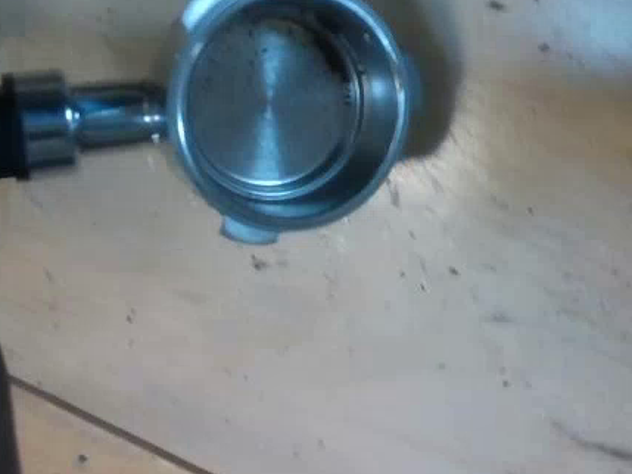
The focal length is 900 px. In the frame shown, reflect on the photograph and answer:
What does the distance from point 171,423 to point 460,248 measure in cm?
12.2

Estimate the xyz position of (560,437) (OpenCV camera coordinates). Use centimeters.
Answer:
(6.8, 5.6, 25.1)

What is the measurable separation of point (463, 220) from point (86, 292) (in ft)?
0.443

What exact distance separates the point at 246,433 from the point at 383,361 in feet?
0.189

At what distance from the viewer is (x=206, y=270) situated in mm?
285

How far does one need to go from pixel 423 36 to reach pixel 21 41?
134 mm

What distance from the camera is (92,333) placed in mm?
311

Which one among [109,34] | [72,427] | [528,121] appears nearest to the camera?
[528,121]

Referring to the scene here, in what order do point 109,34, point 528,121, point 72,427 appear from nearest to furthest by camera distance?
point 528,121 → point 109,34 → point 72,427

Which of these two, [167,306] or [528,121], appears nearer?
[528,121]

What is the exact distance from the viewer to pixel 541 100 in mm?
228

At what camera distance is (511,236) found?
24.1 cm

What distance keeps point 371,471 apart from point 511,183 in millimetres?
103

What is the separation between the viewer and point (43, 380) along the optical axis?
0.326 metres

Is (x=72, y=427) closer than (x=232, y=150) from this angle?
No

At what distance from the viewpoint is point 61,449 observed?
1.088 ft

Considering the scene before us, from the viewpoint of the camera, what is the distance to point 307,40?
0.779ft

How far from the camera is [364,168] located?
23.1cm

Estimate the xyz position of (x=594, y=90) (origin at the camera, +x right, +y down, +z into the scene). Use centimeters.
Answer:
(6.9, -3.7, 22.2)

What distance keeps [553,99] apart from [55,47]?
0.155 metres

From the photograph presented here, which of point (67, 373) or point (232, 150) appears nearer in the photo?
point (232, 150)

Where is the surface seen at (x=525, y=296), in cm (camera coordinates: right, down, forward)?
(5.7, 1.6, 24.4)

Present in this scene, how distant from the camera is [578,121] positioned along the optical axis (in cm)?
22.6
